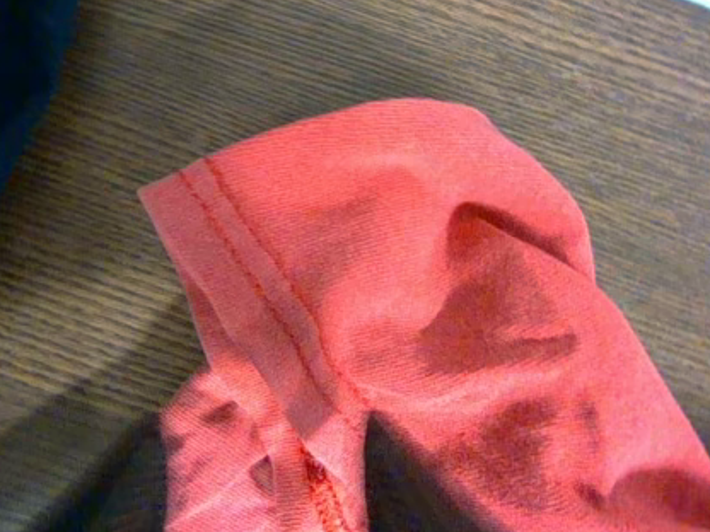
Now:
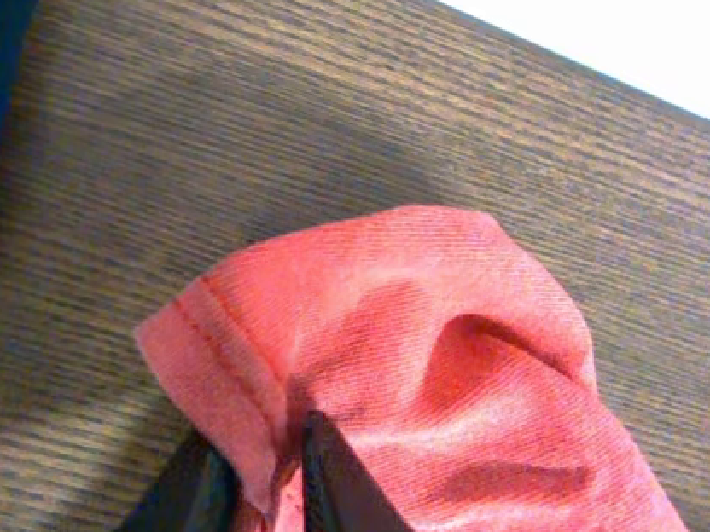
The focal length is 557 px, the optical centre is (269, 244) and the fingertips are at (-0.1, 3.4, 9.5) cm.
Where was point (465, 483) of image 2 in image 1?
[462, 356]
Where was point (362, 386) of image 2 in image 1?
[357, 262]
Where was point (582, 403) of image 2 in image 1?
[570, 279]
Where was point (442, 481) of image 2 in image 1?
[441, 355]
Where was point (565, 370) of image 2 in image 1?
[558, 252]
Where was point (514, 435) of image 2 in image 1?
[506, 309]
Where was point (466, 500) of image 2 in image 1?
[464, 372]
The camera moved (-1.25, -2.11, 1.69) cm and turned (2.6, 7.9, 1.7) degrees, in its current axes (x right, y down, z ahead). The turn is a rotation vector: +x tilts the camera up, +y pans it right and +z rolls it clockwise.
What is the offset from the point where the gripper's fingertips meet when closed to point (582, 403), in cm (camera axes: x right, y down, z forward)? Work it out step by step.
Same point in image 1: (570, 279)
Lens distortion: small
With the camera's turn undone = (570, 279) rotated by (-2.6, -7.9, -1.7) degrees = (479, 294)
Disparity in y = 294 - 403 = -109 px
Pixels from centre = 294 - 244 = 50 px
Depth = (focal length * move down - pixels from centre * move ahead) / disparity = (557 * (-2.11) - 50 * 1.69) / (-109) = (-1175.27 - 84.5) / (-109) = -1259.77 / (-109) = 11.6 cm
Right of the camera = (x - centre x) * depth / focal length = (582 - 269) * 11.6 / 557 = 6.5 cm
Down from the camera = (y - centre y) * depth / focal length = (403 - 244) * 11.6 / 557 = 3.3 cm
From the fingertips = (right, down, depth) - fingertips = (6.5, 3.3, 11.6) - (-0.1, 3.4, 9.5) = (6.6, -0.1, 2.1) cm
Between the fingers? no
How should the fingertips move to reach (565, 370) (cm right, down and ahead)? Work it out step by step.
Same point in image 1: (558, 252)
Lens distortion: small
With the camera's turn undone = (558, 252) rotated by (-2.6, -7.9, -1.7) degrees = (467, 269)
Disparity in y = 269 - 370 = -101 px
Pixels from centre = 269 - 244 = 25 px
Depth = (focal length * move down - pixels from centre * move ahead) / disparity = (557 * (-2.11) - 25 * 1.69) / (-101) = (-1175.27 - 42.25) / (-101) = -1217.52 / (-101) = 12.1 cm
Right of the camera = (x - centre x) * depth / focal length = (565 - 269) * 12.1 / 557 = 6.4 cm
Down from the camera = (y - centre y) * depth / focal length = (370 - 244) * 12.1 / 557 = 2.7 cm
From the fingertips = (right, down, depth) - fingertips = (6.4, 2.7, 12.1) - (-0.1, 3.4, 9.5) = (6.5, -0.7, 2.6) cm
Between the fingers? no
